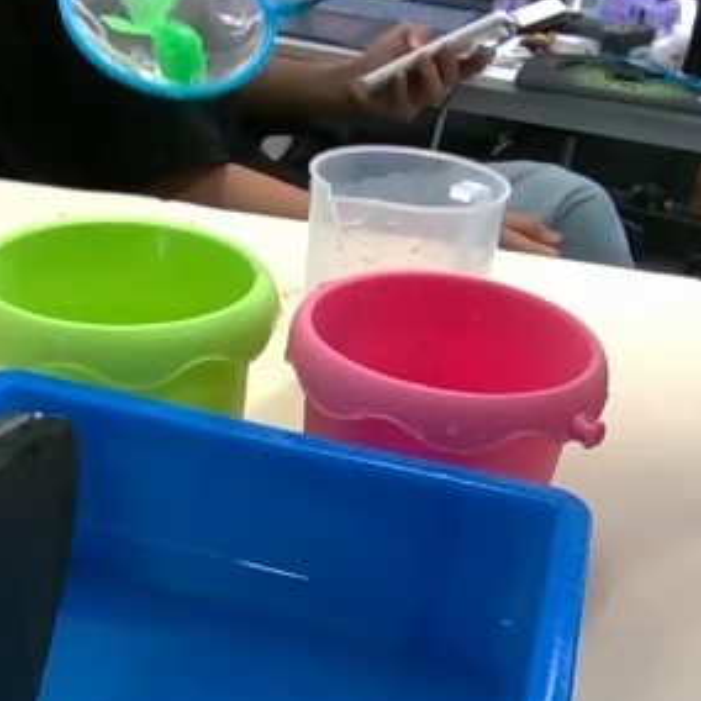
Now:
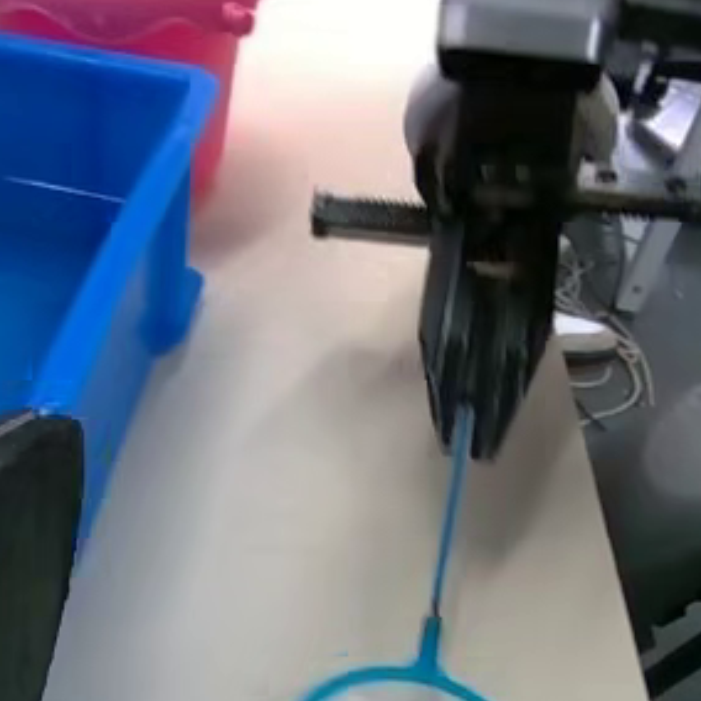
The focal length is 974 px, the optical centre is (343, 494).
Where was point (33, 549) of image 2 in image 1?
on the gripper
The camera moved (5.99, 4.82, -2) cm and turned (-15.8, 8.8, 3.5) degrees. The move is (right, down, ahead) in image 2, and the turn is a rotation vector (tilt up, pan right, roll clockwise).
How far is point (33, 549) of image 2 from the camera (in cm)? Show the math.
Match in image 1: it moves with the camera, so can't triangulate
Depth: about 8.1 cm
